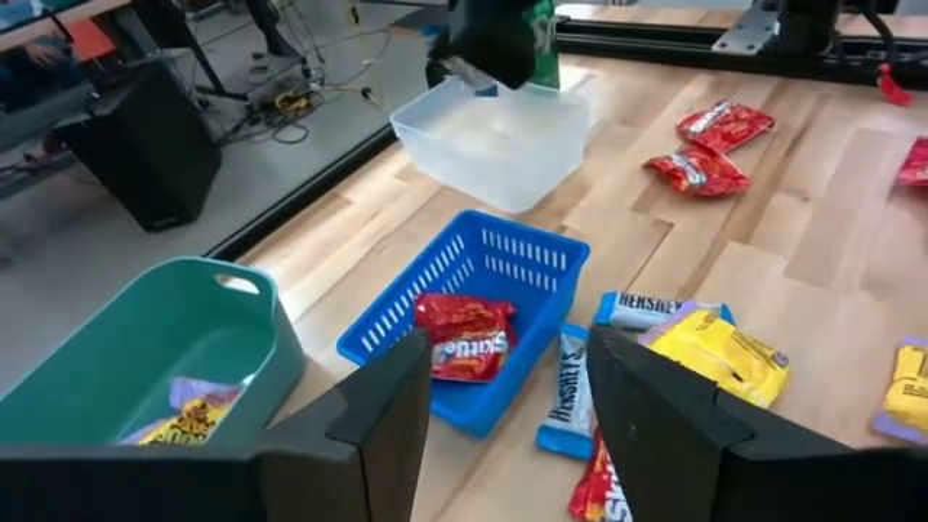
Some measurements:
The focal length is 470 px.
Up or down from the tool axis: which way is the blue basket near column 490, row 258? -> Down
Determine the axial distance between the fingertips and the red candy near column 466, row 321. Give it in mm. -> 216 mm
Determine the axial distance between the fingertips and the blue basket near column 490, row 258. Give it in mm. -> 270 mm
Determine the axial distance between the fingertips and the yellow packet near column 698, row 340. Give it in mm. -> 158 mm
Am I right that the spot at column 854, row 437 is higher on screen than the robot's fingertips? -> No
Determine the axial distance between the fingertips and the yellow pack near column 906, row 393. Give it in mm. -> 120 mm
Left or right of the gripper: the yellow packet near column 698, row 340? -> Right
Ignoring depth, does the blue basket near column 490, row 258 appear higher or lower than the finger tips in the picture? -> Higher
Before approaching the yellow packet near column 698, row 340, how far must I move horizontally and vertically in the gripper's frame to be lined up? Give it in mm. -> Right by 130 mm, then down by 86 mm
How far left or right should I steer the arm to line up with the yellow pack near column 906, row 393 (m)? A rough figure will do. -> Right by 0.23 m
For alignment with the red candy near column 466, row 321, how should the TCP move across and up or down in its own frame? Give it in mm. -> Left by 12 mm, then down by 102 mm
